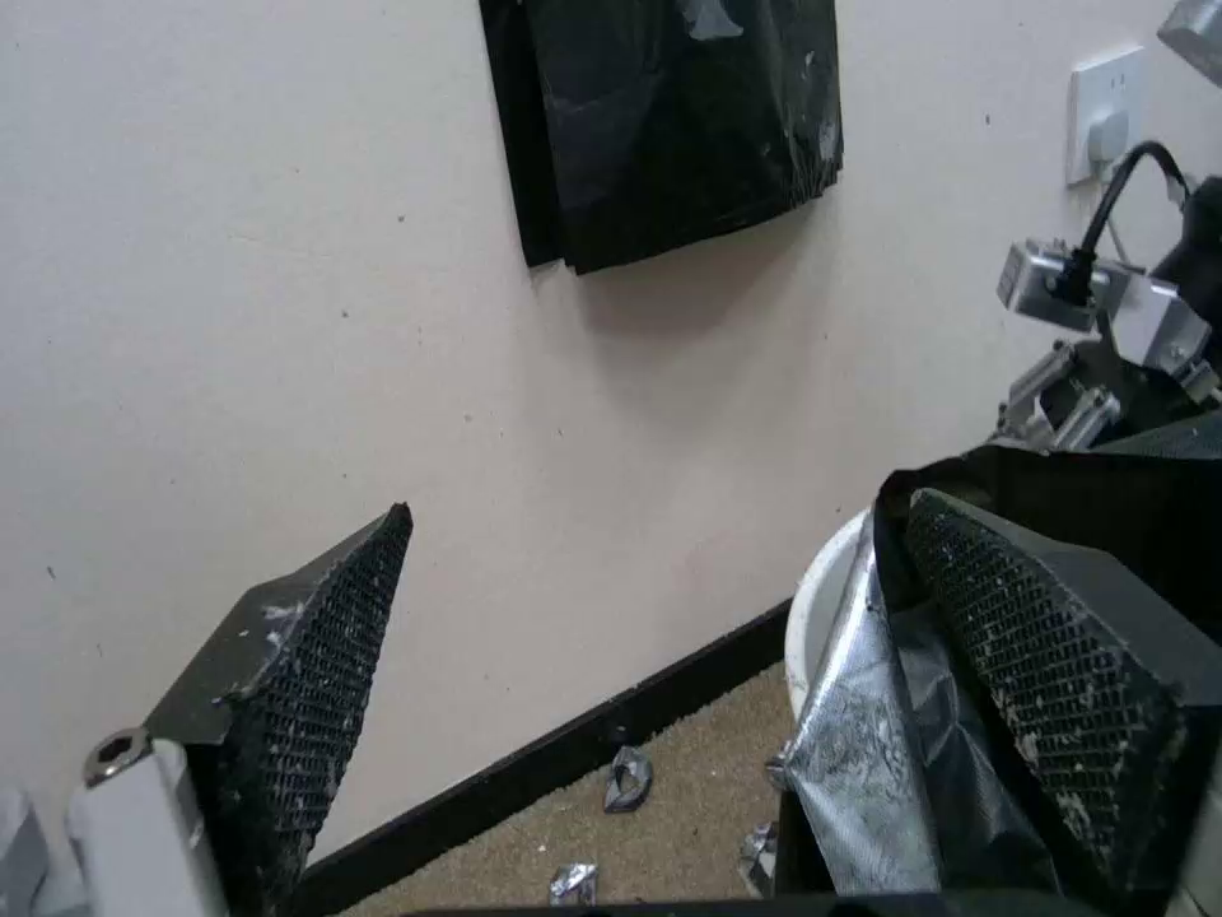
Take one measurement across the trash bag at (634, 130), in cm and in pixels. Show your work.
Real size ~ 29.7 cm
Edges: (504, 138), (841, 119)
Apparent size = sqrt((841 - 504)**2 + (138 - 119)**2) = 338 px
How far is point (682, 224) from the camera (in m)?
0.50
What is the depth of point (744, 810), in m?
0.60
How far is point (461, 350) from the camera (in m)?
0.54
